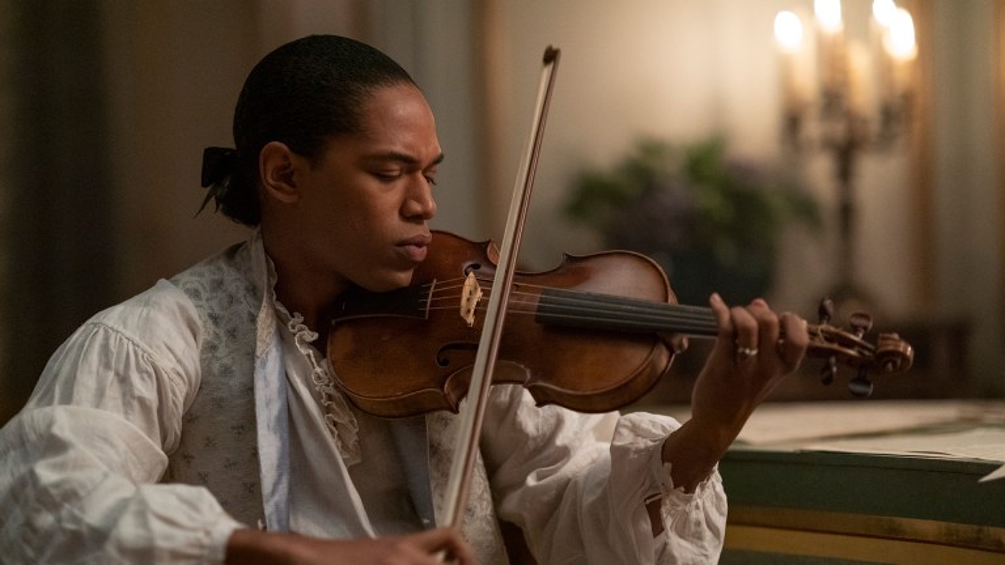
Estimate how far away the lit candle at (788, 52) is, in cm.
582.4
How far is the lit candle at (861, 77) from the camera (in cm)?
598.0
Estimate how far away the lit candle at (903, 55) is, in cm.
566.8
